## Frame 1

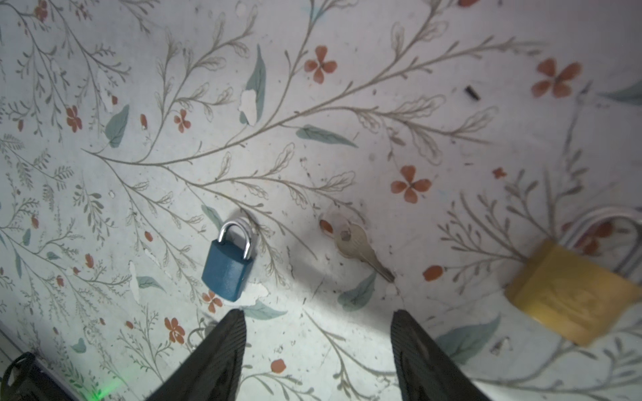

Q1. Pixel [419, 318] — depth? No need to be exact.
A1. about 0.10 meters

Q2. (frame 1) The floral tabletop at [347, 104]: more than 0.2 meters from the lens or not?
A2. nope

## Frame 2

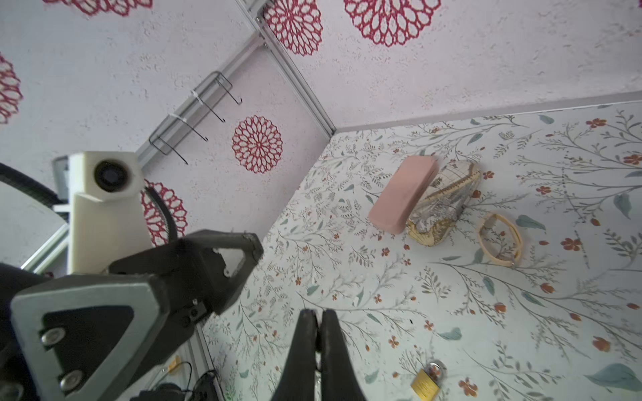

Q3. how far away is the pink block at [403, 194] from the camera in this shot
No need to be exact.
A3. about 0.43 meters

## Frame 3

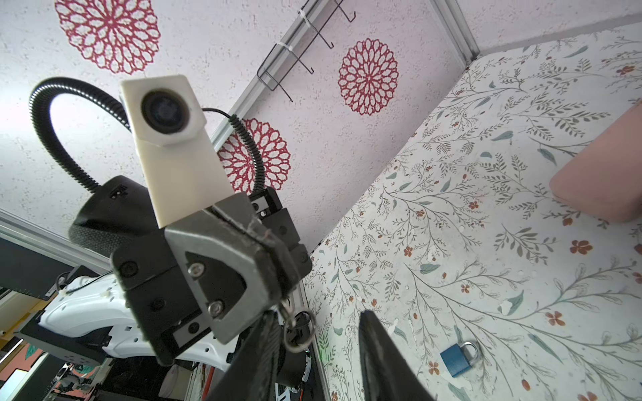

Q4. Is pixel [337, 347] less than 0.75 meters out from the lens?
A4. yep

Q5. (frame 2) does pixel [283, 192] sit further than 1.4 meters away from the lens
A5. nope

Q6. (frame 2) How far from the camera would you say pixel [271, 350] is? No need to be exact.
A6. about 0.44 meters

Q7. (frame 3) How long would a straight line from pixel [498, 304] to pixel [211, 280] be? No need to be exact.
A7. about 0.32 meters

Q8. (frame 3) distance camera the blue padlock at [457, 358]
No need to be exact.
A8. about 0.26 meters

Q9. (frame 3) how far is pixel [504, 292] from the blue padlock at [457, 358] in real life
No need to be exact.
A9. about 0.09 meters

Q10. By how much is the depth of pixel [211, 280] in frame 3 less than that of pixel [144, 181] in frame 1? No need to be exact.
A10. 0.03 meters

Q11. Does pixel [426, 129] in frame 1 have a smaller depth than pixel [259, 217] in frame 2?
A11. yep

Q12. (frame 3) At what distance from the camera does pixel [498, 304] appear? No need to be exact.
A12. about 0.27 meters

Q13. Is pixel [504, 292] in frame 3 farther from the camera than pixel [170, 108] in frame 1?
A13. yep

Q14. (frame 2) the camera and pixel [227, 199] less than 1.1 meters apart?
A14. yep

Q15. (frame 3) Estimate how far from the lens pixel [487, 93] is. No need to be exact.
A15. about 0.48 meters

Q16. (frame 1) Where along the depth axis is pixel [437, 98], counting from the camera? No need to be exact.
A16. about 0.09 meters

